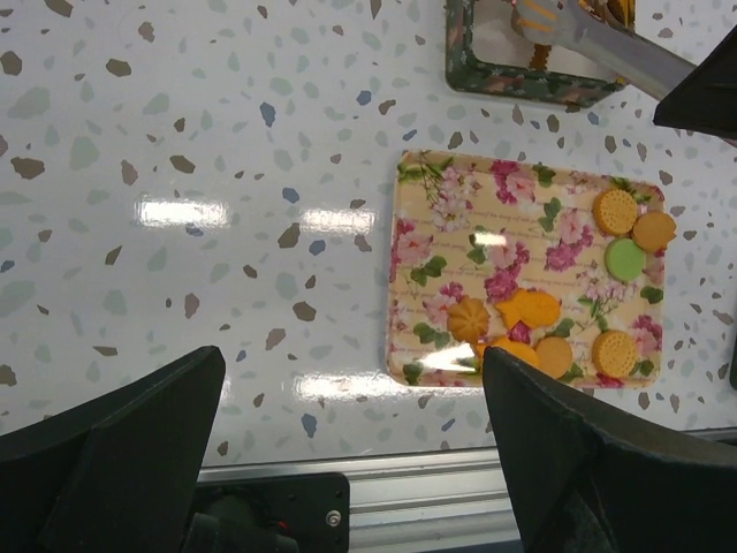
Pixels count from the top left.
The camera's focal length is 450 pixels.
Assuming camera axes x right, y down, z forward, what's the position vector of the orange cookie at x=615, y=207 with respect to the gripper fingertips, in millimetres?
(252, -98, 305)

